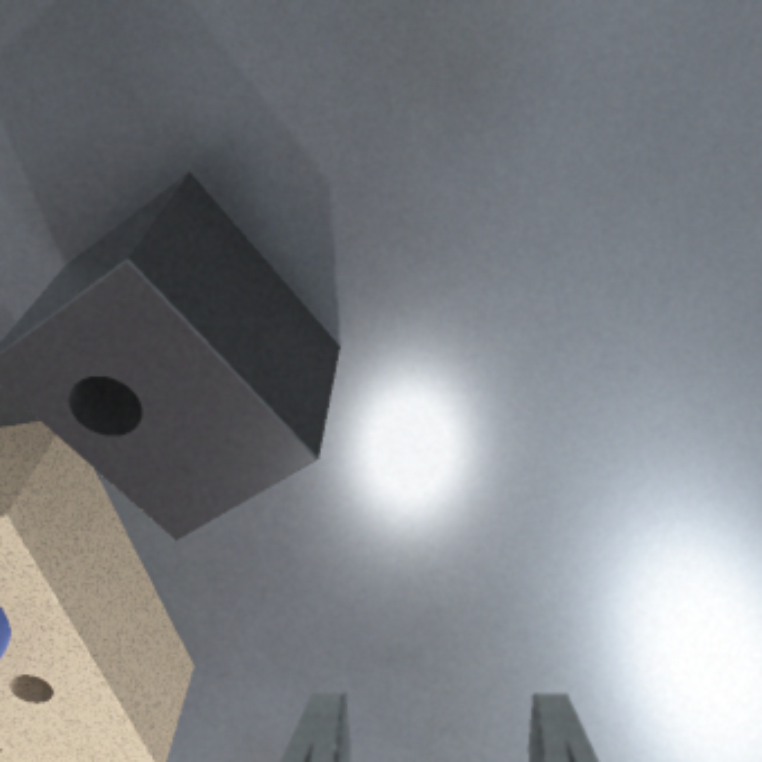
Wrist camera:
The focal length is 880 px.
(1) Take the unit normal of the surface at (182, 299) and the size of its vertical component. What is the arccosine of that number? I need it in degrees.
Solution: 89°
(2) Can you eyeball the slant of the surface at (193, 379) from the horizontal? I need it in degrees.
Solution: 0°
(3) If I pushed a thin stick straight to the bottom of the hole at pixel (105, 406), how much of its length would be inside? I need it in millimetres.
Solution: 15 mm
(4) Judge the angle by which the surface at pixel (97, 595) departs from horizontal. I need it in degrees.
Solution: 90°
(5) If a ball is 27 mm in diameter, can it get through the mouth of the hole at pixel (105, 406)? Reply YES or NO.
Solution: NO
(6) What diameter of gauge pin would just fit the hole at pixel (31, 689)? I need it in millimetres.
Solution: 14 mm
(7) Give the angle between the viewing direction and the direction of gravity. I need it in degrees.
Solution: 32°
